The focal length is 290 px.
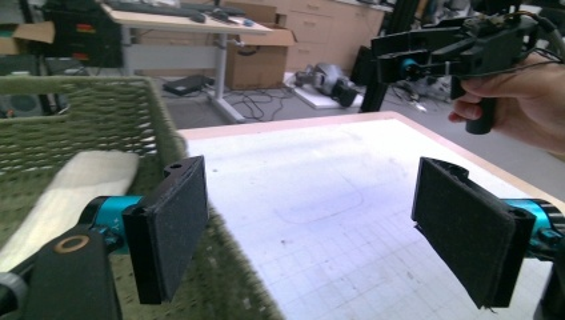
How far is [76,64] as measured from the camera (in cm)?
148.9

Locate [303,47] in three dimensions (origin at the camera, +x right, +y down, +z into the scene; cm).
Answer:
(21.6, -119.7, 306.7)

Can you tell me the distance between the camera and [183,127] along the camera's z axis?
183.0cm

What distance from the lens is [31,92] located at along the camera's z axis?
30.1 cm

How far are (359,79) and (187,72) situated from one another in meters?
1.853

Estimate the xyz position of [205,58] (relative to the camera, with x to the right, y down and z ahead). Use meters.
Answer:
(-0.511, -0.679, 1.918)

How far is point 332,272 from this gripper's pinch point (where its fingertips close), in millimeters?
227

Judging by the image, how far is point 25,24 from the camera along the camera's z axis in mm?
2039

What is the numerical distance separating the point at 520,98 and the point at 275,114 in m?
2.057

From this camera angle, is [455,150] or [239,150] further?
[455,150]

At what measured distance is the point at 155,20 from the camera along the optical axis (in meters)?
1.292

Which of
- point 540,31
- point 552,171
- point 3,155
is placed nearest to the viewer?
point 540,31

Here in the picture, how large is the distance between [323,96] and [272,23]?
2.724 feet

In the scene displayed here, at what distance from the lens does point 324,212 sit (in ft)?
1.268

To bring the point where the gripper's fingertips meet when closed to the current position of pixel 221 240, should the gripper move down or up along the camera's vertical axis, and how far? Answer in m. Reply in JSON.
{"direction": "down", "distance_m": 0.042}

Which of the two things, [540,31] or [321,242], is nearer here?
[540,31]

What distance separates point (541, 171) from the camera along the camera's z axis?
2.326 metres

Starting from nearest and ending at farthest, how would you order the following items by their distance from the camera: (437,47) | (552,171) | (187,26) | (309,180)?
(437,47)
(309,180)
(187,26)
(552,171)

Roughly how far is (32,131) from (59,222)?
129 millimetres

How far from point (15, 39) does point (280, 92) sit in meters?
1.889

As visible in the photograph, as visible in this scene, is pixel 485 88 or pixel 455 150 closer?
pixel 485 88

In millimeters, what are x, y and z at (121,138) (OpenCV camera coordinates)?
(-208, -29, 372)

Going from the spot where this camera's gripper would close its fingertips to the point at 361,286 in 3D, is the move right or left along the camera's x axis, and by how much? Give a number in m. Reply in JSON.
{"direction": "right", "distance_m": 0.072}

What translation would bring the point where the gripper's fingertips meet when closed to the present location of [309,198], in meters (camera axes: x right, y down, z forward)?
(0.028, 0.046, 0.293)

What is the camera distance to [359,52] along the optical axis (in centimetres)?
326.2

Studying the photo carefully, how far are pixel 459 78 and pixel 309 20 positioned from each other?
298.5 cm

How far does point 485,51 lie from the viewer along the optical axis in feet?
0.735
